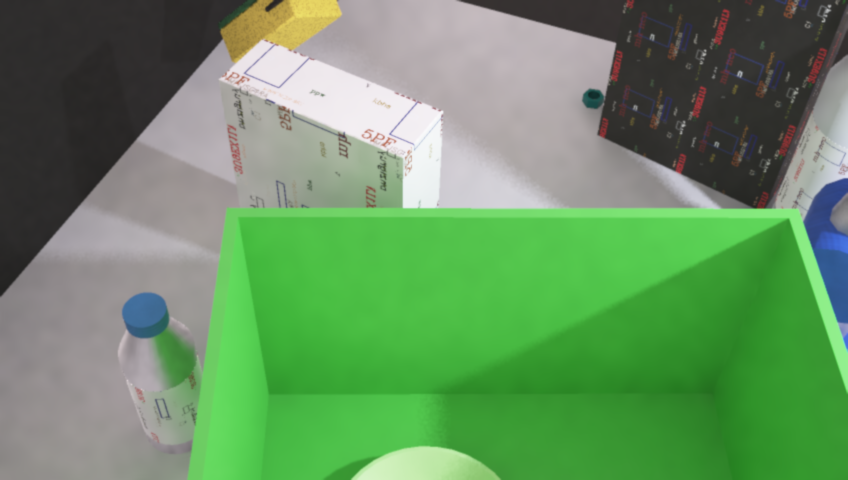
<question>distance from camera to the box located at (x=326, y=136)?</question>
<answer>about 77.0 cm</answer>
<question>Assess if the bottle located at (x=161, y=372) is at a larger distance from the camera than the nut located at (x=595, y=100). Yes or no?</question>
<answer>no</answer>
<question>Compare the depth of the spot at pixel (x=231, y=416) and the spot at pixel (x=648, y=99); which is closer to the camera?</question>
<answer>the spot at pixel (x=231, y=416)</answer>
<question>I'm trying to figure out if the spot at pixel (x=812, y=377) or the spot at pixel (x=154, y=102) is closer to the camera. Which?</question>
<answer>the spot at pixel (x=812, y=377)</answer>
